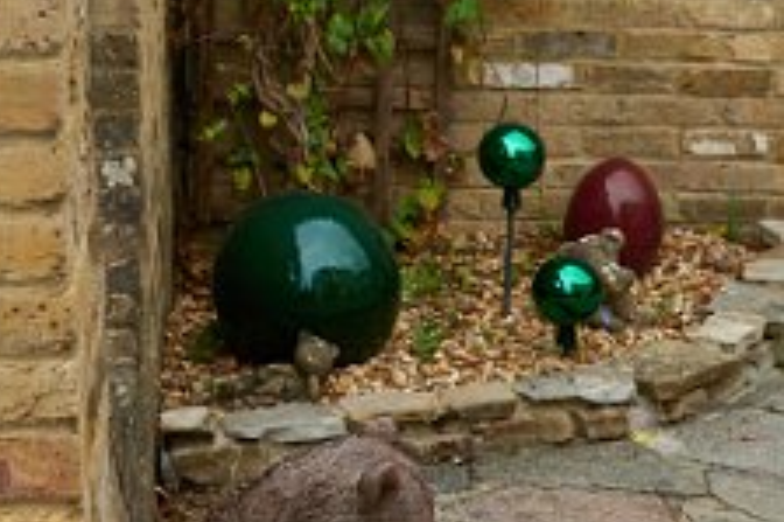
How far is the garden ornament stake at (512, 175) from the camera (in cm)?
456.0
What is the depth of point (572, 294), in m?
4.322
